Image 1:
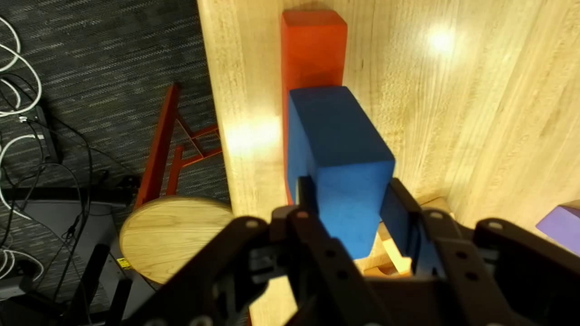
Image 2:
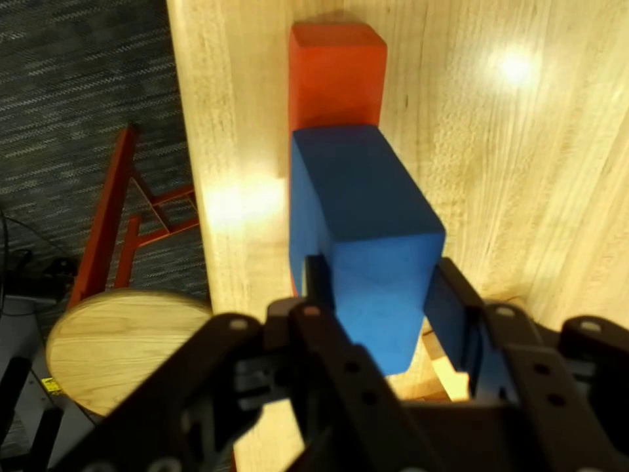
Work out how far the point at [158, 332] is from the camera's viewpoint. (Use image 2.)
Approximately 75.9 cm.

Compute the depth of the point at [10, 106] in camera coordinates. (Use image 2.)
Approximately 115.4 cm.

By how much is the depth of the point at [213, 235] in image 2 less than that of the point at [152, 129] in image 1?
107.6 cm.

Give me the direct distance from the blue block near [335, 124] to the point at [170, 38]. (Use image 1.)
Approximately 116.0 cm.

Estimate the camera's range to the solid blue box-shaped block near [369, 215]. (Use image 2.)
Approximately 15.3 cm.

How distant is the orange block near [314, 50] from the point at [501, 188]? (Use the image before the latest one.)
Approximately 26.6 cm.

